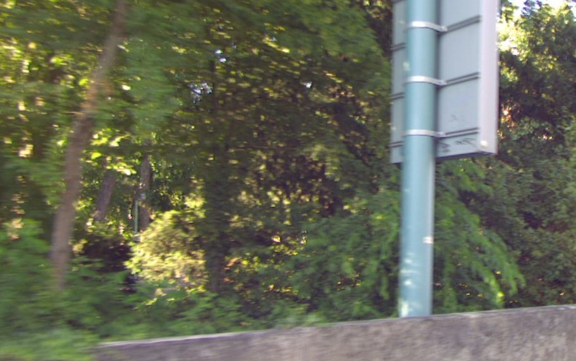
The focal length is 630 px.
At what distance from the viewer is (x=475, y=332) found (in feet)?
19.4

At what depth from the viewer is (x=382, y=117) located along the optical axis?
8.31 meters

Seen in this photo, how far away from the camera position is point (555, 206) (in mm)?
9400

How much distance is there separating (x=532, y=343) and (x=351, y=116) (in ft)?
17.8

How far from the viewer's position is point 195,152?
29.9 ft

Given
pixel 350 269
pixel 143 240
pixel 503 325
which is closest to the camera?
pixel 503 325

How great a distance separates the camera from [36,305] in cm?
523

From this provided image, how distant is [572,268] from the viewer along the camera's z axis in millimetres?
8816

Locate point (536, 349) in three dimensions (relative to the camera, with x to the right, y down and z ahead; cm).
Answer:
(271, 176, 646)

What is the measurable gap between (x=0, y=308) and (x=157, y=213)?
7.05 metres

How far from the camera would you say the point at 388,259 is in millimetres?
7596

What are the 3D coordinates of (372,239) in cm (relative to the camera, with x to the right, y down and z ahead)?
(103, 68, 751)

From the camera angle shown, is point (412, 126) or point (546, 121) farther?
point (546, 121)

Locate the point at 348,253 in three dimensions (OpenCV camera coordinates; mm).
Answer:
(729, 824, 7350)

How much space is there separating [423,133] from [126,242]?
34.1 feet

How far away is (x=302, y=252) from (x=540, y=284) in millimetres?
3651

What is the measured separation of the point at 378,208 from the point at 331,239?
779 millimetres

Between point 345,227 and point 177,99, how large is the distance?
3.49m

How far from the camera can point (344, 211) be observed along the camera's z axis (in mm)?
9276

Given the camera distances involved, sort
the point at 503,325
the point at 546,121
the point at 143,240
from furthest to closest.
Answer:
the point at 546,121 → the point at 143,240 → the point at 503,325

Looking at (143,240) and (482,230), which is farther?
(143,240)

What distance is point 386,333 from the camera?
5.28 meters
